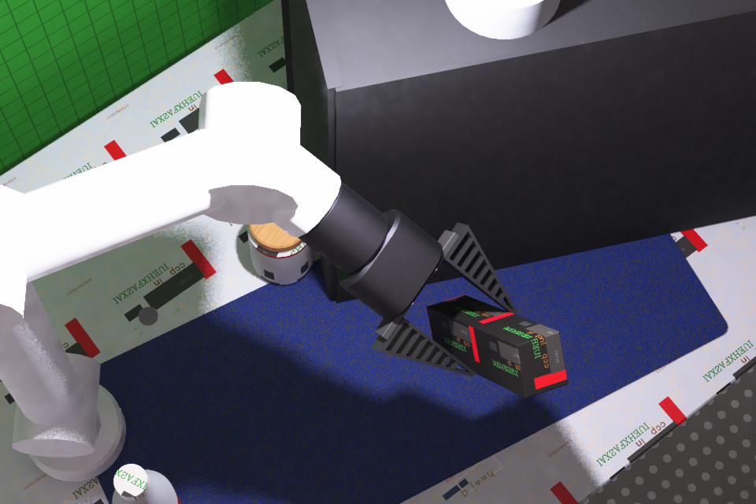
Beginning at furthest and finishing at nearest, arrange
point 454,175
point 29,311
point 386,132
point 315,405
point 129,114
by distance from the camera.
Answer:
1. point 129,114
2. point 315,405
3. point 454,175
4. point 386,132
5. point 29,311

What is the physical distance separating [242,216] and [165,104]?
1.907 feet

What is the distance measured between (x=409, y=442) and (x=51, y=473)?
14.82 inches

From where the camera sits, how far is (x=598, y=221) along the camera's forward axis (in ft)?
5.007

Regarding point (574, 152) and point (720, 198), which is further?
point (720, 198)

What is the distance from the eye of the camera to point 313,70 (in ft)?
3.940

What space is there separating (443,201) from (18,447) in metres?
0.479

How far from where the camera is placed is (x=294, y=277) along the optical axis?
61.67 inches

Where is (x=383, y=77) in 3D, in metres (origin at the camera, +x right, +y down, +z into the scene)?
(0.004, -0.136, 1.111)

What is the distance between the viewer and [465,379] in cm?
155.1

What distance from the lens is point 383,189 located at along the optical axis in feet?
4.291

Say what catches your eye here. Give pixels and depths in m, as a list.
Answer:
- coin (148, 316): 1.568 m

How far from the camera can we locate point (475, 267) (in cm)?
119.0

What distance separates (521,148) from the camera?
129.3cm

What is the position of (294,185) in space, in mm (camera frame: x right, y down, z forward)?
(-64, -51, 1092)

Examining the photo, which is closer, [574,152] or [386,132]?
[386,132]

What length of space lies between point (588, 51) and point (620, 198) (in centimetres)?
36.0

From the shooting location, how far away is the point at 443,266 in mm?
1546
